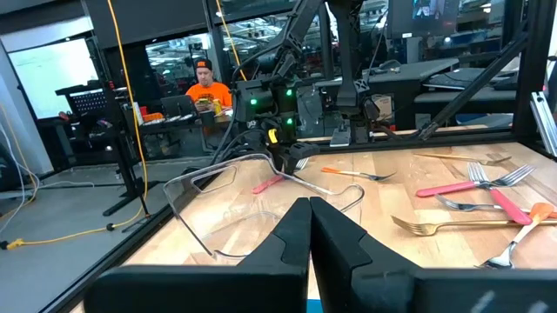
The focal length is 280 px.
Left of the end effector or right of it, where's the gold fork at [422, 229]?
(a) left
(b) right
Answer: (b) right
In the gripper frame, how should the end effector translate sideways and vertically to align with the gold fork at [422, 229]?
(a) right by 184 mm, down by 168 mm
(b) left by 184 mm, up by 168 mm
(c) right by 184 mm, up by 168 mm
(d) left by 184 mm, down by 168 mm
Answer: (a) right by 184 mm, down by 168 mm
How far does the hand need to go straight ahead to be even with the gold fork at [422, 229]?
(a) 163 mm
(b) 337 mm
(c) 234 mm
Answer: (c) 234 mm
